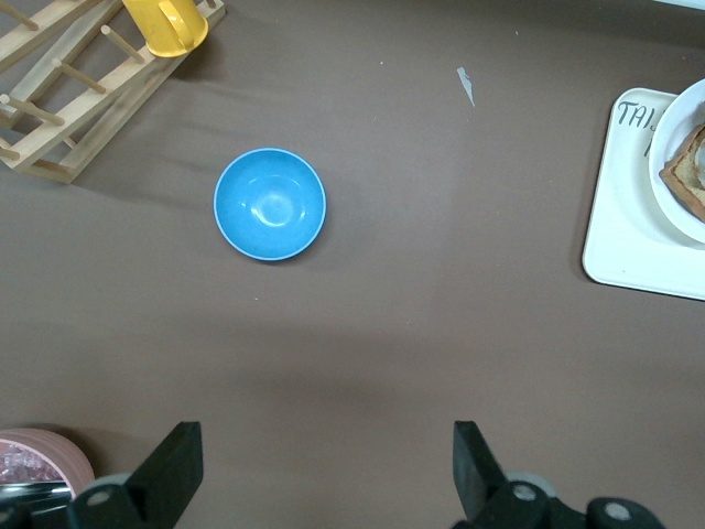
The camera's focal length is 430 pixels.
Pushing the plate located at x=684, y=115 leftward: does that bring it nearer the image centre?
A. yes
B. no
A
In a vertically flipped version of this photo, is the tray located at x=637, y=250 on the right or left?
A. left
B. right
B
